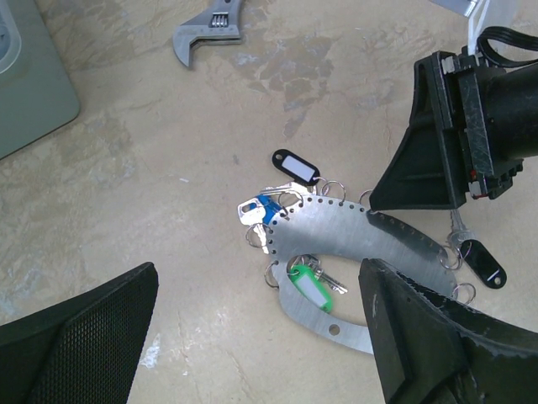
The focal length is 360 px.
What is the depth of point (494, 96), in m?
0.22
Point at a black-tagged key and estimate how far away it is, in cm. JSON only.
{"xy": [478, 258], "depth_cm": 31.6}
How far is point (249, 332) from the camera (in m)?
0.32
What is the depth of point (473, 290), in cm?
31.5
